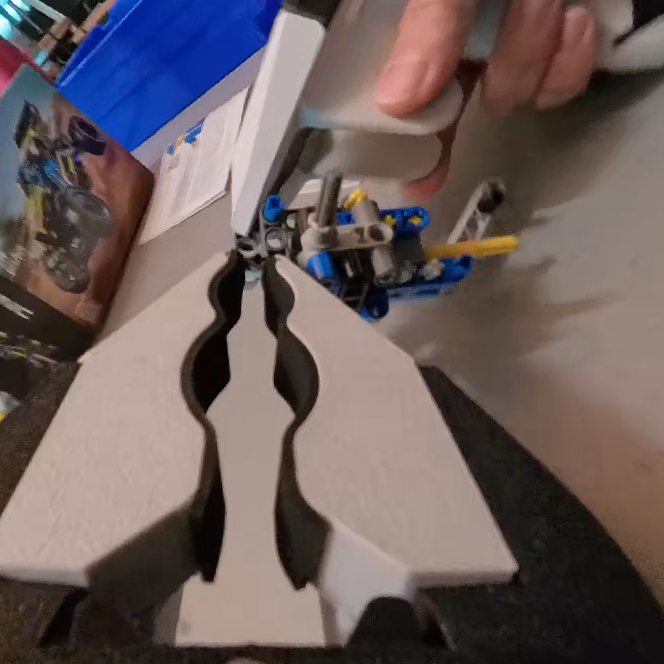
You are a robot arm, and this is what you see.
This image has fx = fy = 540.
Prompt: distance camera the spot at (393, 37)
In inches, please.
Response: Around 6.9 in.

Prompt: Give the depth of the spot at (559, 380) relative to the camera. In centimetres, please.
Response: Its depth is about 16.7 cm.

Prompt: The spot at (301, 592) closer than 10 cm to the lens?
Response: No

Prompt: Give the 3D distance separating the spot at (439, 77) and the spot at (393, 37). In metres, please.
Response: They're about 0.026 m apart.

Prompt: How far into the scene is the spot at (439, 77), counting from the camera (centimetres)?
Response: Looks like 16.3 cm.

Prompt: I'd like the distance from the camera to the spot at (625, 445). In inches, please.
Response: It's about 5.8 in away.

